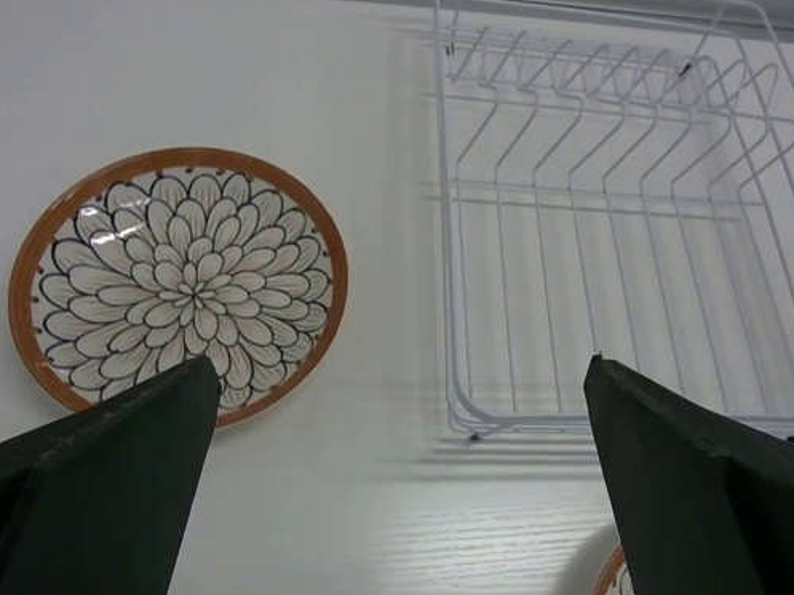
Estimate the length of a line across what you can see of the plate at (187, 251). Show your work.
Actual size ≈ 20.4 cm
Edges: (14, 263), (344, 302)
Size in the image = √((344 − 14)² + (302 − 263)²) = 332 px
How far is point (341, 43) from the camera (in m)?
0.562
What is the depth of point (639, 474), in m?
0.113
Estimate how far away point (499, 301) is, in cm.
46.1
